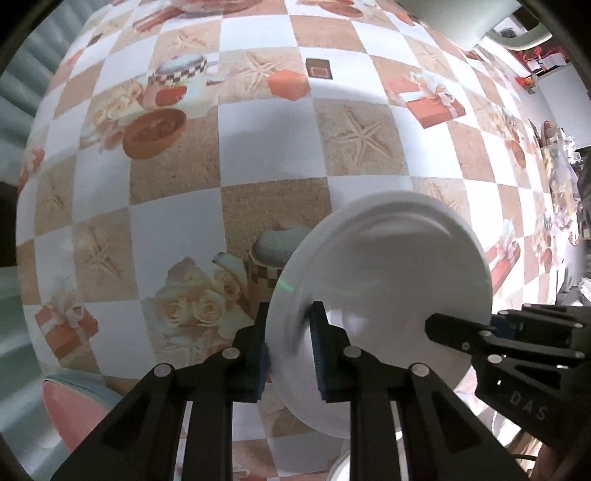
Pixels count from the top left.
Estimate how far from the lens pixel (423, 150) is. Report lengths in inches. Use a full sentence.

From the lens, pixel (423, 150) is about 5.9 inches away.

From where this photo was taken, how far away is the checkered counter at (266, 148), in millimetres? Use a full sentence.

The range from the camera to the checkered counter at (266, 148) is 138 millimetres.

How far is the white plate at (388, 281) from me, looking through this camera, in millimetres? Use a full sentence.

Seen from the camera, the white plate at (388, 281) lies at a depth of 141 millimetres.

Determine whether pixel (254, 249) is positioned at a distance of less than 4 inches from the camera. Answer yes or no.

no

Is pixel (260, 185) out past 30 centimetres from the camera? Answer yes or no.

no

